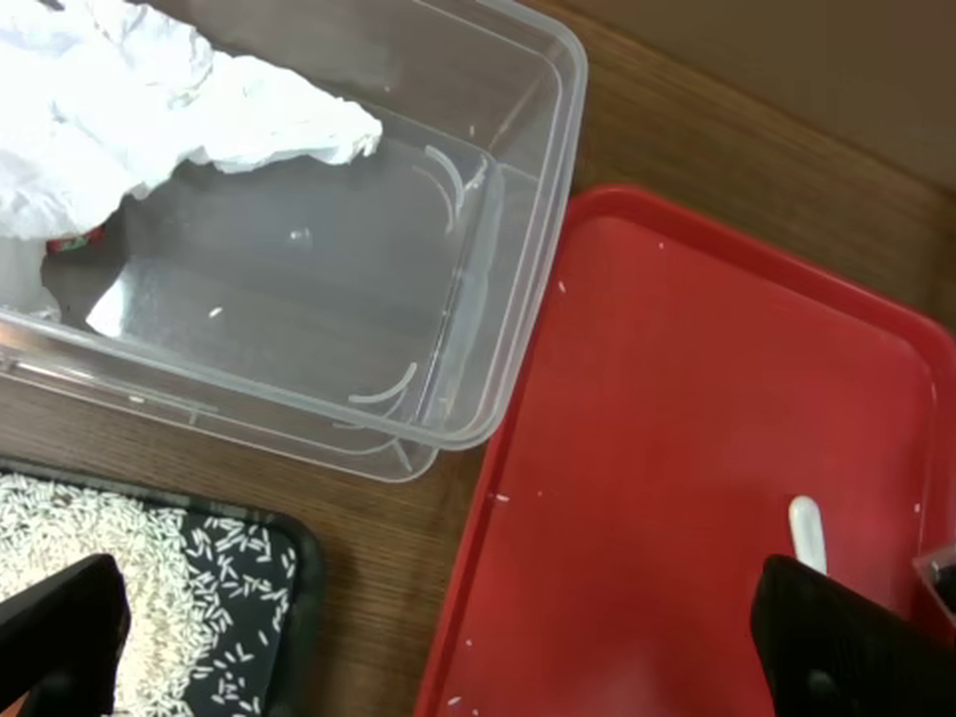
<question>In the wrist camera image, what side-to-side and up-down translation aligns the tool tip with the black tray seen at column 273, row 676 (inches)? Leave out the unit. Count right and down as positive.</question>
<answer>-3.1, 7.3</answer>
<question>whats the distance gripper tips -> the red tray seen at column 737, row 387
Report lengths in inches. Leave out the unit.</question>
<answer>13.2</answer>
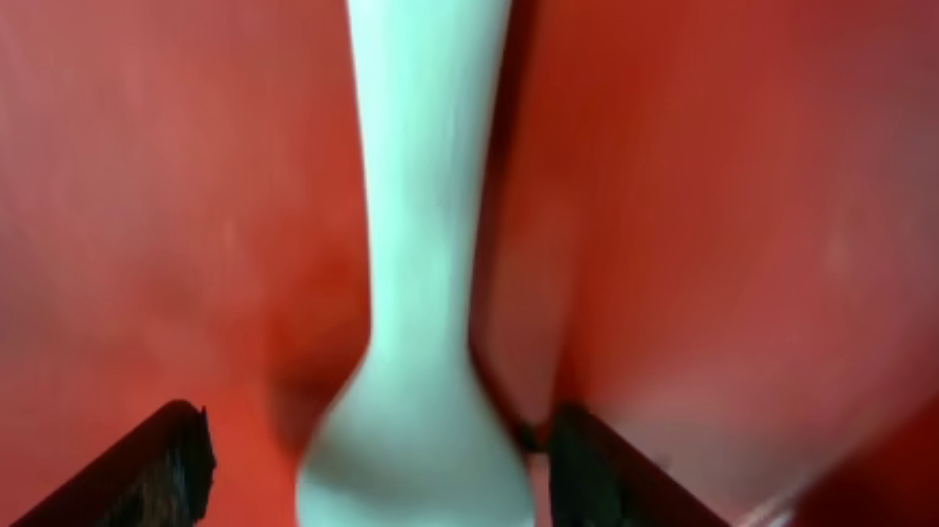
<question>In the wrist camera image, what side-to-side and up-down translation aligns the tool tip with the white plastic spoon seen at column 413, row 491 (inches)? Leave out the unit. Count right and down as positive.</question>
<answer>0.2, 0.3</answer>
